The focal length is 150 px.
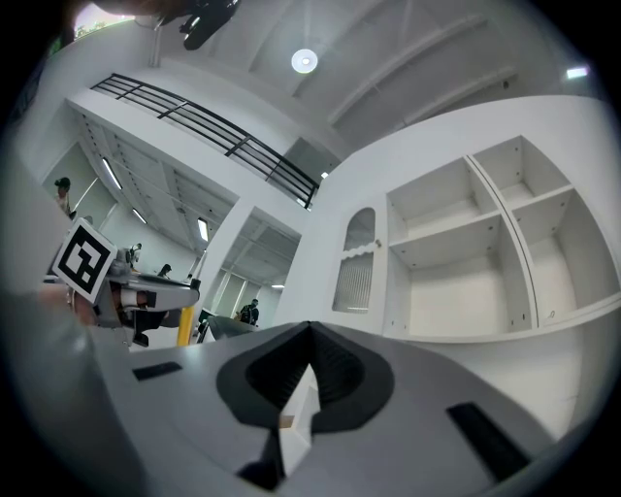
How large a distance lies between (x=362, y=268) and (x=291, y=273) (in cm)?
131.9

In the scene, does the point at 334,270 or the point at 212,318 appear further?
the point at 212,318

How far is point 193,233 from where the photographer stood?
372.3 centimetres

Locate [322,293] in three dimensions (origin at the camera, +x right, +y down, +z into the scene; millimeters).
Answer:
(74, 343, 1098)

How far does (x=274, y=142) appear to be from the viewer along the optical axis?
8.895 ft

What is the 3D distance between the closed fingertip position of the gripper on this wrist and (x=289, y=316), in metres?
1.369

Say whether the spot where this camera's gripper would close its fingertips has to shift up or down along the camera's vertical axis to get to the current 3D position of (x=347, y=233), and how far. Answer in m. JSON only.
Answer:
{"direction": "up", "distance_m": 0.137}

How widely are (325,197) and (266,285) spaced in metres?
5.259

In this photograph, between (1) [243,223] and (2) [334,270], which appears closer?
(2) [334,270]

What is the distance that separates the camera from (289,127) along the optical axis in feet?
10.303

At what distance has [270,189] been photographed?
6.464 feet

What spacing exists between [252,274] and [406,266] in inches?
230.99

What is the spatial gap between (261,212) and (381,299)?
6.021 feet

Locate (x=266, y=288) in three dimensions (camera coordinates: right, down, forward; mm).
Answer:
(-2074, 1753, 6188)

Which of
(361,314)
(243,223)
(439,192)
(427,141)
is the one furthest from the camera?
(243,223)

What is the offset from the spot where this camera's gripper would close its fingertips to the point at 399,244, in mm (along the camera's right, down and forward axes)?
(320, -72, 380)

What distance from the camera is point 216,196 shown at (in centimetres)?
217.4

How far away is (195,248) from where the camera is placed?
16.730ft

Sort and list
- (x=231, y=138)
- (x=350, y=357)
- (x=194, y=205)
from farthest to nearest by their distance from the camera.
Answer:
(x=194, y=205)
(x=231, y=138)
(x=350, y=357)

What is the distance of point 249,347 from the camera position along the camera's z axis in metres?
0.068

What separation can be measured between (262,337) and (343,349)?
0.050 metres

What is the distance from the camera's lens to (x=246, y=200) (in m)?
1.725

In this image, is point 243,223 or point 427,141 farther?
point 243,223

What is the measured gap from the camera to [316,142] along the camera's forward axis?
3372 mm

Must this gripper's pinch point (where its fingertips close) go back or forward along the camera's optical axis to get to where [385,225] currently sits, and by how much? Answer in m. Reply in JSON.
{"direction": "forward", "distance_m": 0.454}

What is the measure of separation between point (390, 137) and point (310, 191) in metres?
1.675

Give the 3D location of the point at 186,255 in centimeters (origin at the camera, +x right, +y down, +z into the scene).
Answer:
(-552.9, 28.3, 521.7)
